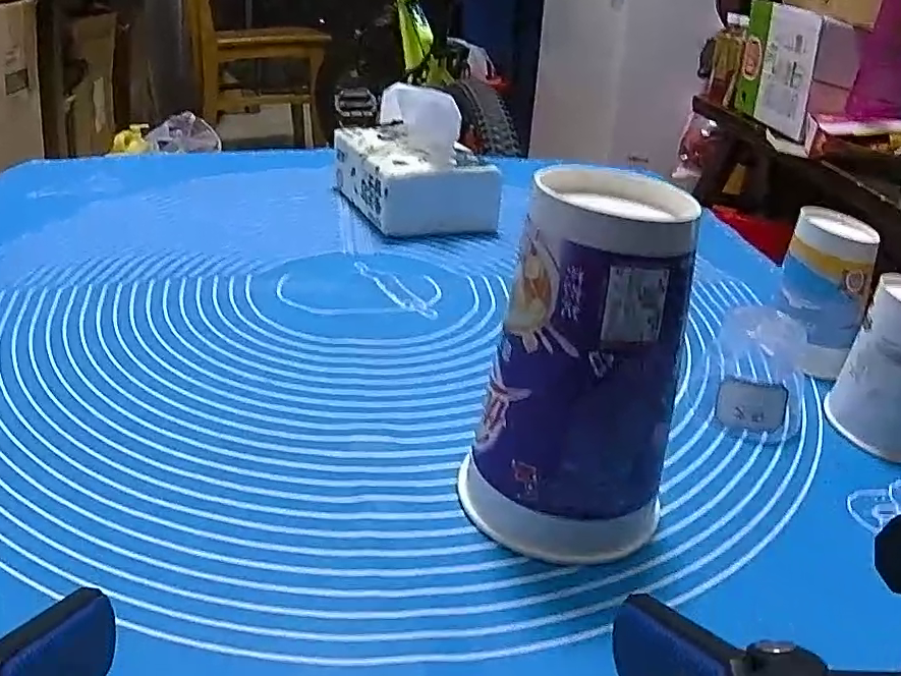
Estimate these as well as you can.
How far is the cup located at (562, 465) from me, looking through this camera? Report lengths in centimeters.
Maybe 25.2 centimeters.
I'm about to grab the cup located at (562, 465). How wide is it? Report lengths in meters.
Looks like 0.063 meters.
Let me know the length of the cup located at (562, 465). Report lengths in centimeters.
It measures roughly 14.0 centimeters.
